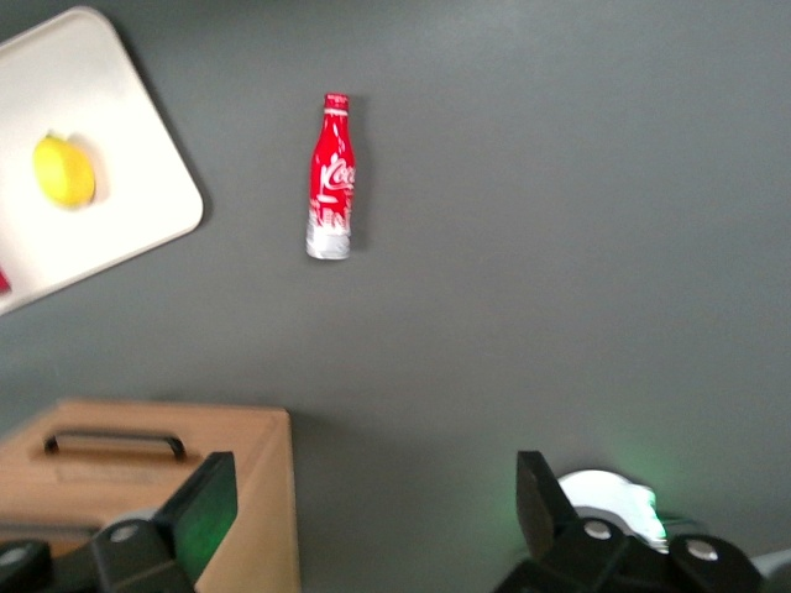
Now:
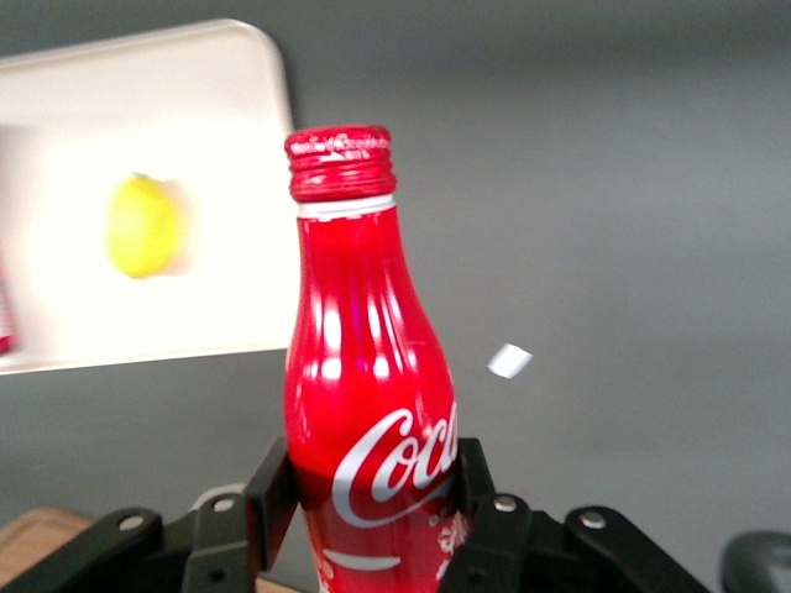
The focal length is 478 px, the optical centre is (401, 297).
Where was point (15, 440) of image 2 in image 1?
[36, 352]
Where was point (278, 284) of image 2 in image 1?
[169, 186]
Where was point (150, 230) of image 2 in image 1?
[68, 168]
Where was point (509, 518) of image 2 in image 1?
on the gripper
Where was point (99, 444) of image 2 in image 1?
[91, 337]
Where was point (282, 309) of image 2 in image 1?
[177, 203]
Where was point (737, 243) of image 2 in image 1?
[449, 66]
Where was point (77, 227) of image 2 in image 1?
[23, 188]
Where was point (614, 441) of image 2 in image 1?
[421, 227]
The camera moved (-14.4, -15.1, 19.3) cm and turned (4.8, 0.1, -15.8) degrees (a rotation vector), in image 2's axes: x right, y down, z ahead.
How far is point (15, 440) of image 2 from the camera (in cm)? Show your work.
In image 1: (36, 352)
Lens distortion: small
Without the rotation = (36, 352) rotated by (-4.8, -0.1, 15.8) degrees = (26, 290)
Parallax in y = 290 - 440 = -150 px
Pixels from centre = 290 - 297 = -7 px
Depth = (focal length * move down - pixels from centre * move ahead) / parallax = (478 * (-15.1) - (-7) * 19.3) / (-150) = (-7217.8 - (-135.1)) / (-150) = -7082.7 / (-150) = 47.2 cm
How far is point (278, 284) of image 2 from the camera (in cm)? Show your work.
In image 1: (169, 186)
Lens distortion: small
Without the rotation = (169, 186) rotated by (-4.8, -0.1, 15.8) degrees = (206, 169)
Parallax in y = 169 - 284 = -115 px
Pixels from centre = 169 - 297 = -128 px
Depth = (focal length * move down - pixels from centre * move ahead) / parallax = (478 * (-15.1) - (-128) * 19.3) / (-115) = (-7217.8 - (-2470.4)) / (-115) = -4747.4 / (-115) = 41.3 cm
